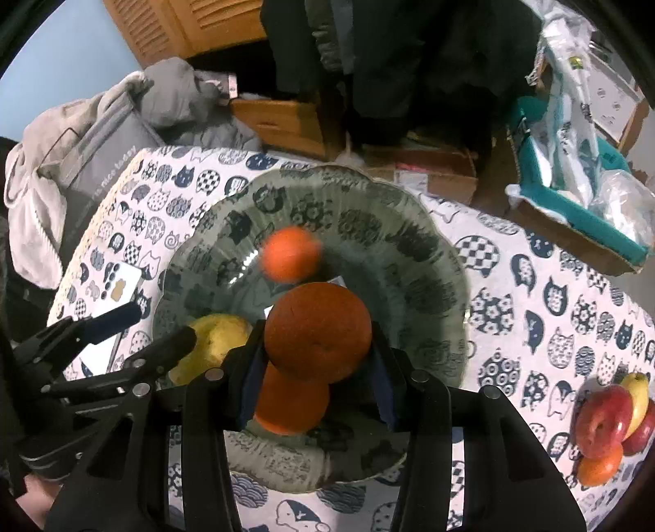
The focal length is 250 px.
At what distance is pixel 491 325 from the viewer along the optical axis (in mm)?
151

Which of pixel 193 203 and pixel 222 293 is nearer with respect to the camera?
pixel 222 293

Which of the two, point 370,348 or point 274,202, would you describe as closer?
point 370,348

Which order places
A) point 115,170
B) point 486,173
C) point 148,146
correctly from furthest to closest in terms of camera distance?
point 486,173, point 148,146, point 115,170

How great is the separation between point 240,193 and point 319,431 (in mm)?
237

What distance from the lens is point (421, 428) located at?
52mm

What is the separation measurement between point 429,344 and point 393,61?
370 millimetres

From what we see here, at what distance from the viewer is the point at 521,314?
5.79 inches

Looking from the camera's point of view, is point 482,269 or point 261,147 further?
point 261,147

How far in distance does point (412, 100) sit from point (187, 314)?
44.8 centimetres

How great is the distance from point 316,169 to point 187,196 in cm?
17.9

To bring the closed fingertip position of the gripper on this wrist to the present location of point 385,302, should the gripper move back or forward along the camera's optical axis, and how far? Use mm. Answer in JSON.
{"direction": "forward", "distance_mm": 65}

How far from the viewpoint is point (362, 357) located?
98mm

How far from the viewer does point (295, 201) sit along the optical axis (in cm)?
24.2

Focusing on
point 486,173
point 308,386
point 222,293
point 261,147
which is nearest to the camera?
point 308,386

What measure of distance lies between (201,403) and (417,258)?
184 millimetres

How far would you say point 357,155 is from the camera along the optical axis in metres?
0.728

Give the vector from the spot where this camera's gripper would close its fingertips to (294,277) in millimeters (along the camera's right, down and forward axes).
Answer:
(-17, -27, 57)

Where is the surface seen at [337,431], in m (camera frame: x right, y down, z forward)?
(0.016, 0.127, 0.162)

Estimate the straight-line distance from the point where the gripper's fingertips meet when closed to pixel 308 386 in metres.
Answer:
0.037

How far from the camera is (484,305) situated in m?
0.160

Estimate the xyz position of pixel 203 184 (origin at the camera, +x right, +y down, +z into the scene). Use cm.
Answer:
(-14.4, -10.3, 29.0)

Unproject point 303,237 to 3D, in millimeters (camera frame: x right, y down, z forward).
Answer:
(-9, -20, 183)

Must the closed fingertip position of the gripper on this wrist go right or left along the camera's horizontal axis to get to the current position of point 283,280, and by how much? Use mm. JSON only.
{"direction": "left", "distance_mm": 26}

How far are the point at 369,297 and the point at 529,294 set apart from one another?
142mm

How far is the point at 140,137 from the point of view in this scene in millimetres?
360

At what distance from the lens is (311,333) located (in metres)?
0.093
